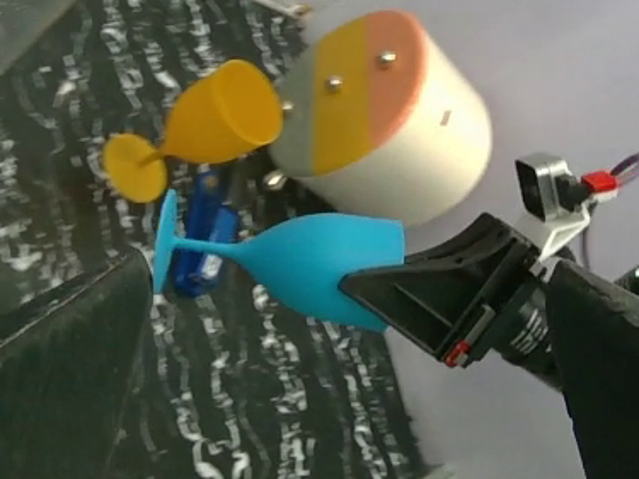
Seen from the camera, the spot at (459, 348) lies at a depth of 44.3 centimeters.
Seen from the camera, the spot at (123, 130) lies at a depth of 69.5 centimeters.
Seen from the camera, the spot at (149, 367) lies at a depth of 63.2 centimeters.
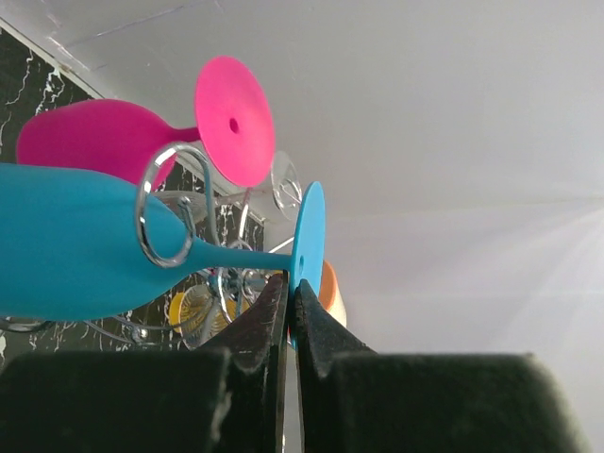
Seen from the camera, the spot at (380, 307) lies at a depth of 102.4 centimeters.
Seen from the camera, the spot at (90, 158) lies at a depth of 23.9 centimeters.
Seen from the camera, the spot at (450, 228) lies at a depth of 102.5 centimeters.
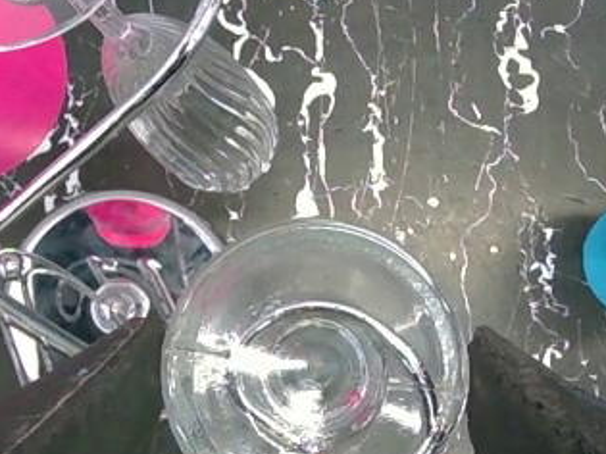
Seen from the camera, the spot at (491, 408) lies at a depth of 12.5 centimeters.
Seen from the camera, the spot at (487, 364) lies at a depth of 12.8 centimeters.
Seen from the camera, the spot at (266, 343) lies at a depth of 13.2 centimeters.
